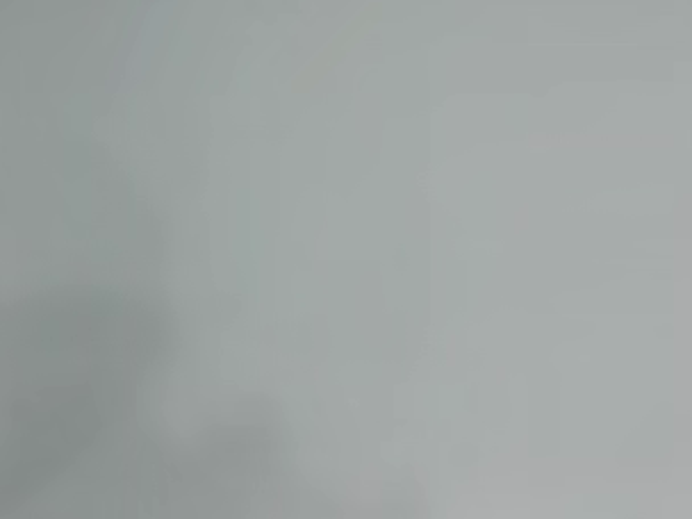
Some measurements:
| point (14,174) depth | 46.2cm |
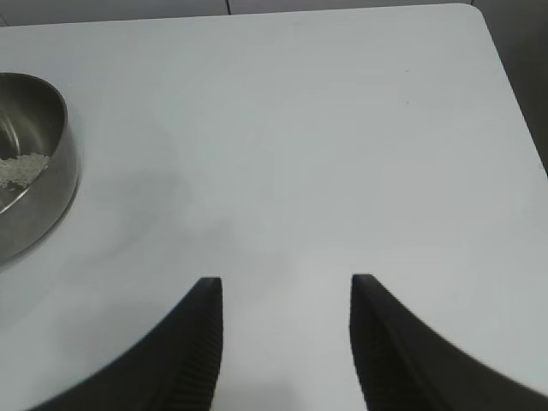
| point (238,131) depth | 42.8cm |
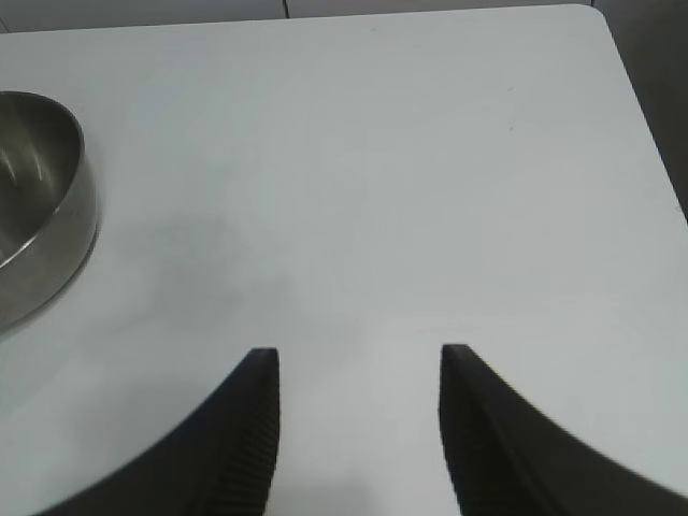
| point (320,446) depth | 29.9cm |
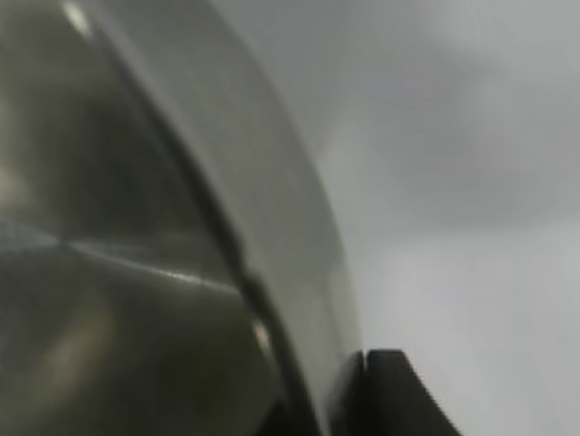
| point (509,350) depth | 17.3cm |
